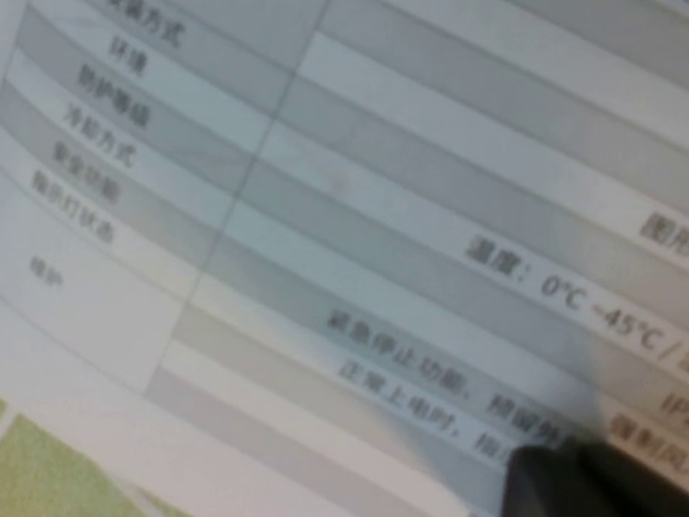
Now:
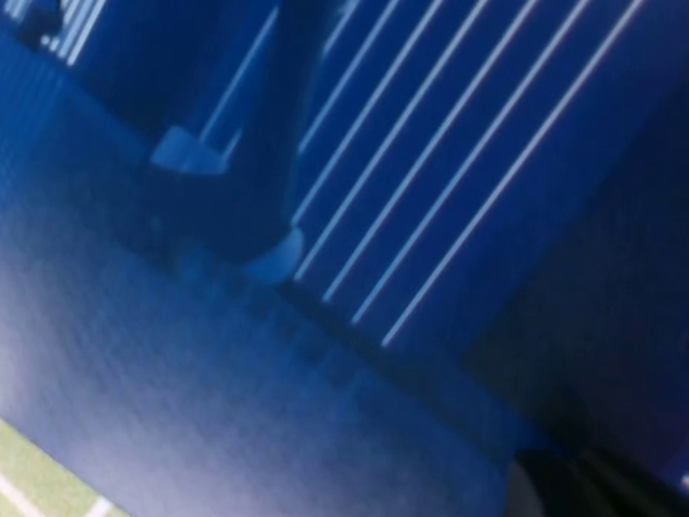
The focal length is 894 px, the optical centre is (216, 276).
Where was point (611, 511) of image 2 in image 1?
on the gripper
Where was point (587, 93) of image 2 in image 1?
out of view
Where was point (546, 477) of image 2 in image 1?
on the gripper
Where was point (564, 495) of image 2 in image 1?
on the gripper
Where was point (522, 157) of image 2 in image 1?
out of view
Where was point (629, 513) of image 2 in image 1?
on the gripper
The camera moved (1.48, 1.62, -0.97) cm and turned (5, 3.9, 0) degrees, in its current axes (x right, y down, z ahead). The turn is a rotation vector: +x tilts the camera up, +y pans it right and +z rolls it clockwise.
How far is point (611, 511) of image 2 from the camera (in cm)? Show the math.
In image 1: it moves with the camera, so can't triangulate
Depth by eye ≈ 9.7 cm
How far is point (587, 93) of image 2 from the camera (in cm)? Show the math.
In image 1: out of view, so can't triangulate
Depth by eye ≈ 10.8 cm
